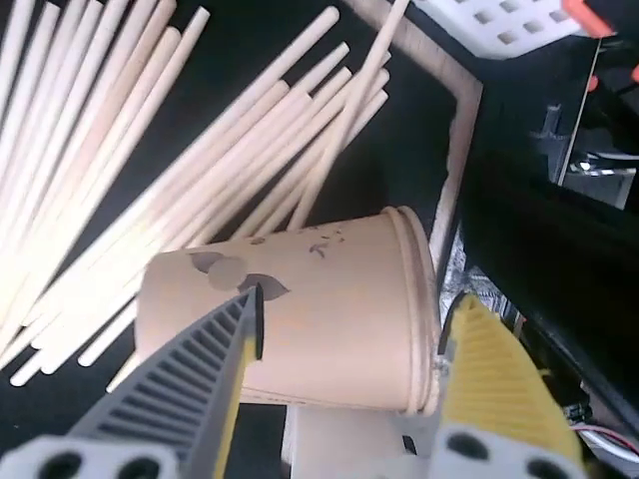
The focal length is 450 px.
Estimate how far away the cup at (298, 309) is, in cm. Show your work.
Real span ≈ 9.7 cm
Endpoints: (137, 309), (436, 309)
Apparent span = 436 − 137 = 299 px
Depth = focal length × real span ÷ apparent span = 450 × 9.7 ÷ 299 = 14.6 cm
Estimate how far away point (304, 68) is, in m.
0.184
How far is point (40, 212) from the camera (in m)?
0.196
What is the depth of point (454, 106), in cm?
18.7
